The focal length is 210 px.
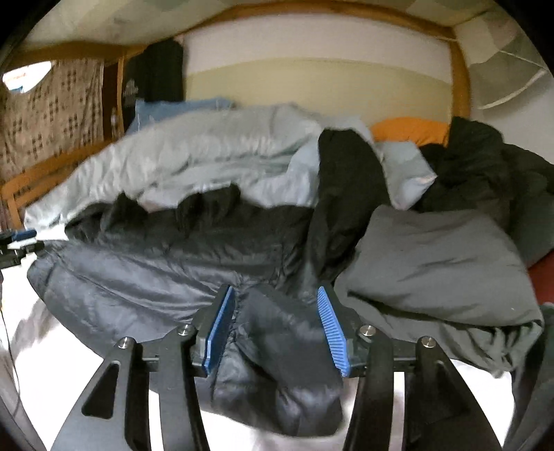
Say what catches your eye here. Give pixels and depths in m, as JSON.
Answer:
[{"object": "folded grey garment", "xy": [433, 271], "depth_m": 0.178}, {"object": "orange pillow", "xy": [409, 132], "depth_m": 0.649}]

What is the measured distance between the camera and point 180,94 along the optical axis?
918 millimetres

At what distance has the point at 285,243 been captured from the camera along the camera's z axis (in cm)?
32.0

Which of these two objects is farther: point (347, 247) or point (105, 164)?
point (105, 164)

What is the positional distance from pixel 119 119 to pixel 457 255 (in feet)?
5.553

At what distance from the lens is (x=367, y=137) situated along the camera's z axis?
2.024 ft

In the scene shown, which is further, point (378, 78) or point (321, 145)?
point (378, 78)

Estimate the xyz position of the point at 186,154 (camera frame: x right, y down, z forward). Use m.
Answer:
(-0.296, -0.262, 0.625)

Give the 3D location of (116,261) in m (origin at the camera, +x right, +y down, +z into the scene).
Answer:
(-0.284, 0.050, 0.300)

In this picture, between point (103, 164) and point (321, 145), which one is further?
point (103, 164)

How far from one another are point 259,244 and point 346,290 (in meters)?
0.154

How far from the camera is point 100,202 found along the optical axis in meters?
0.488

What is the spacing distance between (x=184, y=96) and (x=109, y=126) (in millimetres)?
592

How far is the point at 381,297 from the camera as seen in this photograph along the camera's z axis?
0.667ft

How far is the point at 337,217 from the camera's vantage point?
0.328 m

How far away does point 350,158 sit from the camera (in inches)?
18.27

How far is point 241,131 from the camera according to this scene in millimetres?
673

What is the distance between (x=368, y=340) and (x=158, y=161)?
76.8 centimetres
